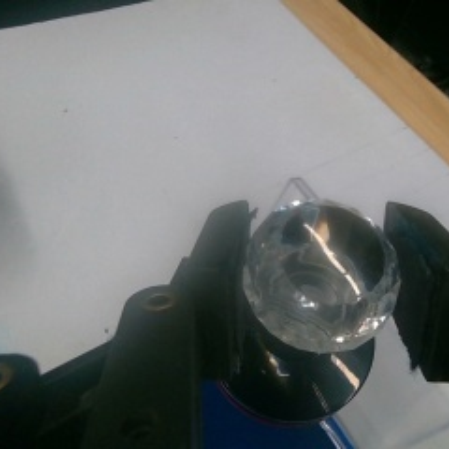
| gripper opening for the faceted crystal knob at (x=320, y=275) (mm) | 33 |
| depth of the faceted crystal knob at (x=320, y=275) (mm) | 89 |
